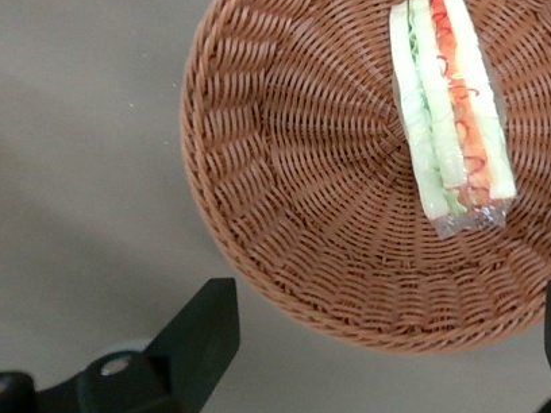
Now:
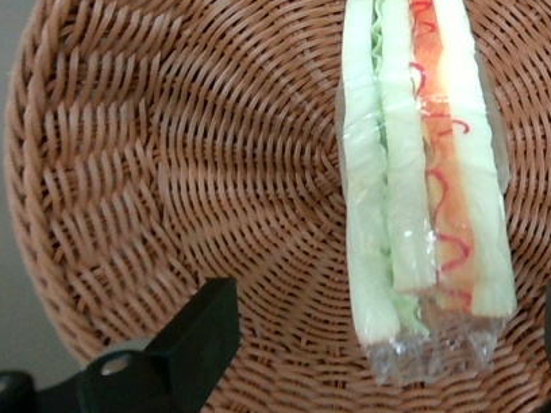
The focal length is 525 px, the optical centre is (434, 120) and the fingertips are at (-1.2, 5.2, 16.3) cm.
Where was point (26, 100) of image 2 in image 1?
[192, 109]
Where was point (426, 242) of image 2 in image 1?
[459, 159]
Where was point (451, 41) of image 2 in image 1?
[462, 38]
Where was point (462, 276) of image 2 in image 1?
[482, 177]
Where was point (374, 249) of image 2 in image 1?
[430, 167]
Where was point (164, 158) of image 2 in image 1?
[274, 141]
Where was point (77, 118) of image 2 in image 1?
[221, 118]
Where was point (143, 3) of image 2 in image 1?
[253, 36]
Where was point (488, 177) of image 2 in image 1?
[492, 120]
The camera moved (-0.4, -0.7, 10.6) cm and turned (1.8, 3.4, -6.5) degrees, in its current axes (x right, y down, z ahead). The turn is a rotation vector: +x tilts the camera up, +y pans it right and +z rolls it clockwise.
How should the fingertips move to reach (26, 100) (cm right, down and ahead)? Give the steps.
Match in image 1: (192, 109)
Lens distortion: small
Corrected for the turn = (192, 109) rotated by (-1.8, -3.4, 6.5) degrees = (155, 95)
Shift in x = 155 - 26 = 129 px
Pixels from centre = 155 - 434 = -279 px
Depth = (focal length · move right - pixels from centre · move ahead) / shift = (525 · (-0.4) - (-279) · 10.6) / 129 = (-210 - (-2957.4)) / 129 = 2747.4 / 129 = 21.3 cm
Right of the camera = (x - centre x) · depth / focal length = (26 - 434) · 21.3 / 525 = -16.6 cm
Down from the camera = (y - centre y) · depth / focal length = (100 - 120) · 21.3 / 525 = -0.8 cm
From the fingertips = (right, down, depth) - fingertips = (-16.6, -0.8, 21.3) - (-1.2, 5.2, 16.3) = (-15.4, -6.0, 5.0) cm
Between the fingers? no
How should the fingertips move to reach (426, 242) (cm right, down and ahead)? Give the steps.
Match in image 1: (459, 159)
Lens distortion: small
Corrected for the turn = (459, 159) rotated by (-1.8, -3.4, 6.5) degrees = (422, 176)
Shift in y = 176 - 242 = -66 px
Pixels from centre = 176 - 120 = 56 px
Depth = (focal length · move down - pixels from centre · move ahead) / shift = (525 · (-0.7) - 56 · 10.6) / (-66) = (-367.5 - 593.6) / (-66) = -961.1 / (-66) = 14.6 cm
Right of the camera = (x - centre x) · depth / focal length = (426 - 434) · 14.6 / 525 = -0.2 cm
Down from the camera = (y - centre y) · depth / focal length = (242 - 120) · 14.6 / 525 = 3.4 cm
From the fingertips = (right, down, depth) - fingertips = (-0.2, 3.4, 14.6) - (-1.2, 5.2, 16.3) = (1.0, -1.8, -1.7) cm
Between the fingers? no
